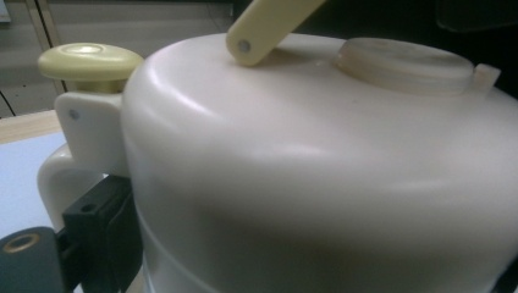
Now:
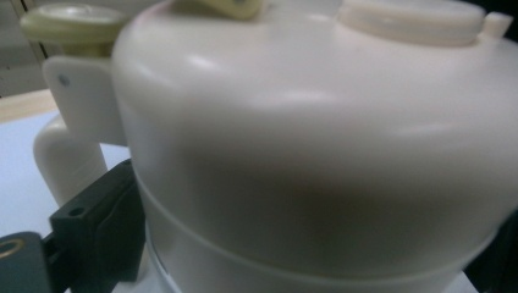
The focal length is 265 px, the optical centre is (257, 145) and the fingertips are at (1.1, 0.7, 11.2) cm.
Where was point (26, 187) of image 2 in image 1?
[25, 208]
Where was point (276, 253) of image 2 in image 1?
out of view
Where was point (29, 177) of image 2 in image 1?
[29, 198]
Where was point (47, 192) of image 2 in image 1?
[45, 217]
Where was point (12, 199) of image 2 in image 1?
[10, 220]
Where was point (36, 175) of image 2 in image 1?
[36, 199]
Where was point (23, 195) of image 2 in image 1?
[21, 216]
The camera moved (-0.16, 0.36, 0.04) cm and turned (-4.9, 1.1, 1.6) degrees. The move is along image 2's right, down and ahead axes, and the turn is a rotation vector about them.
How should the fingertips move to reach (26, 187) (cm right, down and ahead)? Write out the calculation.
In image 1: (25, 208)
Lens distortion: small
With the camera's turn undone = (25, 208) rotated by (4.9, -1.1, -1.6) degrees = (22, 192)
Parallax in y = 192 − 187 = 5 px, too small to triangulate
Depth by eye ≈ 15.3 cm
Right of the camera ≈ -13.5 cm
Down from the camera ≈ 2.4 cm
Offset = (right, down, depth) − fingertips = (-13.5, 2.4, 15.3) − (1.1, 0.7, 11.2) = (-14.6, 1.7, 4.1) cm
Between the fingers? no
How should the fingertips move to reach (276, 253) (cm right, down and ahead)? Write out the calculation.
In image 1: out of view, so can't triangulate
Depth by eye ≈ 5.3 cm
Right of the camera = (x − centre x) × depth / focal length = (276 − 257) × 5.3 / 265 = 0.4 cm
Down from the camera = (y − centre y) × depth / focal length = (253 − 145) × 5.3 / 265 = 2.2 cm
Offset = (right, down, depth) − fingertips = (0.4, 2.2, 5.3) − (1.1, 0.7, 11.2) = (-0.7, 1.5, -5.9) cm
Between the fingers? no
